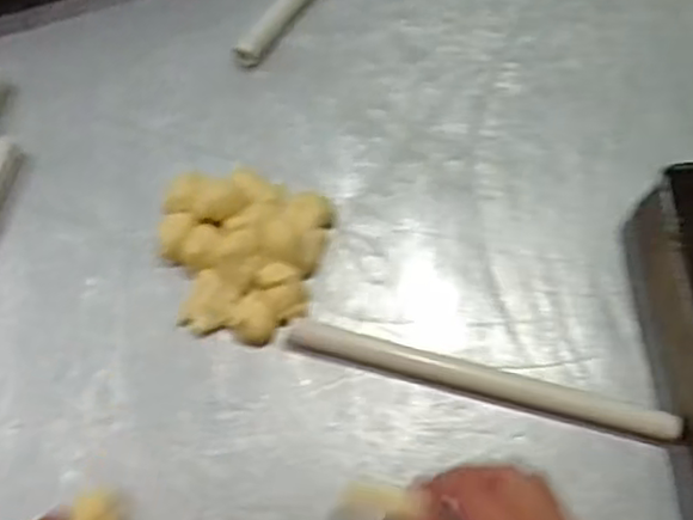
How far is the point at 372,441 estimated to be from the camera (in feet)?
1.84

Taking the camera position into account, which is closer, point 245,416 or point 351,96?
point 245,416

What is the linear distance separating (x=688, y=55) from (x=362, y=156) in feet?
0.93

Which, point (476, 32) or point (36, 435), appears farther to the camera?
point (476, 32)

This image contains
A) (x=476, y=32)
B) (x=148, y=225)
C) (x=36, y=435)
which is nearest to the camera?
(x=36, y=435)

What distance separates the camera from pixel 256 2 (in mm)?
675

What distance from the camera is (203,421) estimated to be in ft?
1.82

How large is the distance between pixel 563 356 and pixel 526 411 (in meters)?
0.05

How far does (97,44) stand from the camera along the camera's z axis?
65.7 centimetres

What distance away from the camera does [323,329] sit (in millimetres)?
588

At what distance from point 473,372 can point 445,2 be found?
12.44 inches

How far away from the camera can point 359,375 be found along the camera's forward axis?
0.58 metres

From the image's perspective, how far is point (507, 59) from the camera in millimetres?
688

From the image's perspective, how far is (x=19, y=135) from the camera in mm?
633

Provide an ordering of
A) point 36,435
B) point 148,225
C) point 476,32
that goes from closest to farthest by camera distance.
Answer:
point 36,435 < point 148,225 < point 476,32

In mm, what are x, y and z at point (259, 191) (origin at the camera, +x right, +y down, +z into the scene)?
(-64, -48, 597)

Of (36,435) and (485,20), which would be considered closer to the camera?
(36,435)

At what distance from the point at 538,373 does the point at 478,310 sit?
0.07 m

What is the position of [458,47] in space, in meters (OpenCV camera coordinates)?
(0.092, -0.172, 0.690)

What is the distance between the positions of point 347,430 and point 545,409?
0.495 ft

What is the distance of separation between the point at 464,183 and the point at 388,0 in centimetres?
17.0

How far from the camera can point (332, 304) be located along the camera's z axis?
23.43 inches

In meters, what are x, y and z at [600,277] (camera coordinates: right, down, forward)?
(0.197, 0.016, 0.626)
